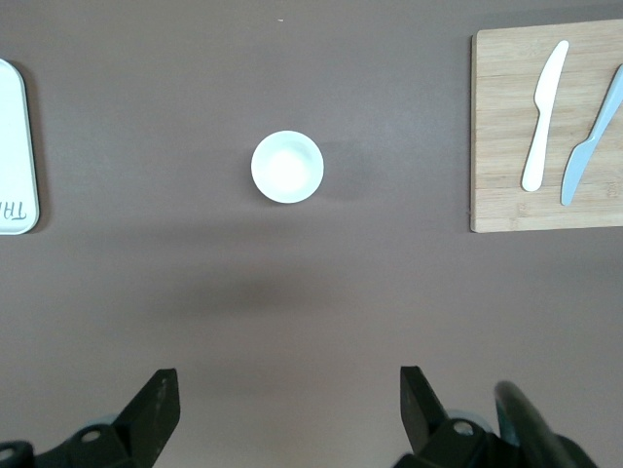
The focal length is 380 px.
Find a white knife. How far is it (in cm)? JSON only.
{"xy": [544, 117], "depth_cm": 44.6}
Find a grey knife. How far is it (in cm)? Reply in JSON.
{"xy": [592, 138], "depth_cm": 44.8}
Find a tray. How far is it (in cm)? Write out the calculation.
Pixel: (18, 146)
Edges: (19, 72), (19, 234)
Size in the image = 234 − 72 = 162 px
Physical size ≈ 20.5 cm
Depth = focal length × physical size ÷ size in the image = 380 × 20.5 ÷ 162 = 48.1 cm
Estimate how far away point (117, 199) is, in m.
0.49
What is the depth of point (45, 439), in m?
0.55
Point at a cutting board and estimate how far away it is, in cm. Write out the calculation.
Pixel: (506, 128)
Edges: (546, 25), (546, 229)
Size in the image = 229 − 25 = 204 px
Physical size ≈ 23.9 cm
Depth = focal length × physical size ÷ size in the image = 380 × 23.9 ÷ 204 = 44.5 cm
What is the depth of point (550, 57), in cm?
43.6
